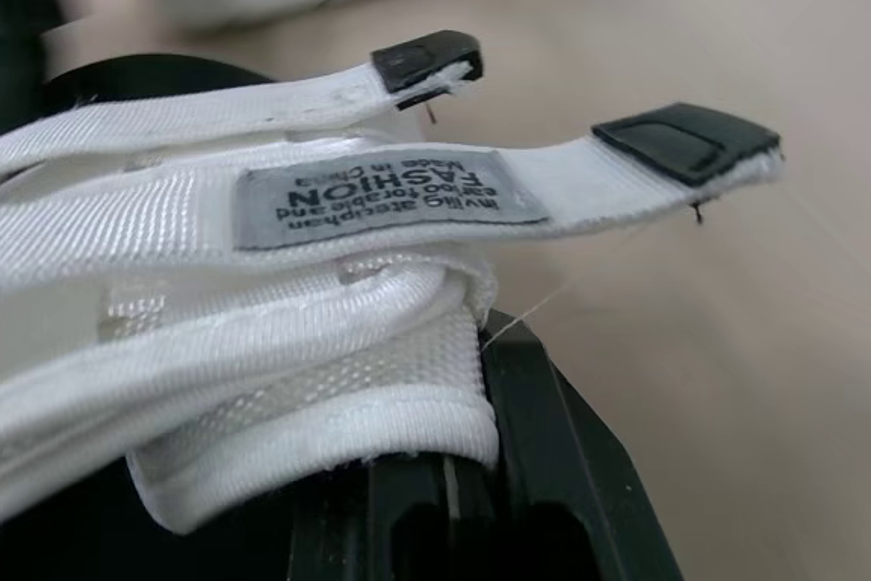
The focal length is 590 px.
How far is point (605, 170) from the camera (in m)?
0.080
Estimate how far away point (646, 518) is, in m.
0.057
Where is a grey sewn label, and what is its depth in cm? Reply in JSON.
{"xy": [387, 201], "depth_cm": 7.0}
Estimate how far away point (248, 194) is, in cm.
7.3
